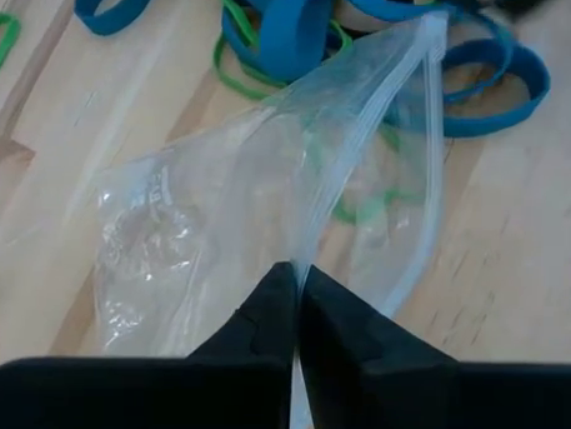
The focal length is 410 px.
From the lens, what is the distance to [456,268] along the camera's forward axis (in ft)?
0.575

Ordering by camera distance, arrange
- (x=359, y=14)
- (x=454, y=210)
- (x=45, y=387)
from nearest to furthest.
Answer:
(x=45, y=387) < (x=454, y=210) < (x=359, y=14)

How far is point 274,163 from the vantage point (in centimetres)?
19.6

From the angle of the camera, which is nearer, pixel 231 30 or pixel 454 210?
pixel 454 210

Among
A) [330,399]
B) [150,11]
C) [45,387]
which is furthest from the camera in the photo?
[150,11]

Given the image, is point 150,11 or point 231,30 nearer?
point 231,30

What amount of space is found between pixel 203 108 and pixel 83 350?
13.9 centimetres

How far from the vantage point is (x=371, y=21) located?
0.199 m

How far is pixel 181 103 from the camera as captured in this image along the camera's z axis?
21.6 centimetres

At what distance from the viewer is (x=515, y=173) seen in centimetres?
18.0

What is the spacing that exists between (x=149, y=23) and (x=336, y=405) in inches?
9.25

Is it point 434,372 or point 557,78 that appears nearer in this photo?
point 434,372

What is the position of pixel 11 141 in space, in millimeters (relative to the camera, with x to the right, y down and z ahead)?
(-167, -44, 230)

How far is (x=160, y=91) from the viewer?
22.0 centimetres

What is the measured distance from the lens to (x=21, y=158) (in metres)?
0.226

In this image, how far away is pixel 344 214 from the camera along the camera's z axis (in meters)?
0.188

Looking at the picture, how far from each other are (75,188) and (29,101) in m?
0.072

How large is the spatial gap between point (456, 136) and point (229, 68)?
0.388ft

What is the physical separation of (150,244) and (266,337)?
0.148 meters

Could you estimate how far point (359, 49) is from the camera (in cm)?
19.2

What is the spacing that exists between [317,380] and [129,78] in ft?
0.674

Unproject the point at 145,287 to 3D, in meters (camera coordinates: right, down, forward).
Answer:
(-0.069, 0.036, 0.194)

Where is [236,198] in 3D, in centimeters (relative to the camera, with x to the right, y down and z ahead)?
(-2.4, -0.8, 19.5)
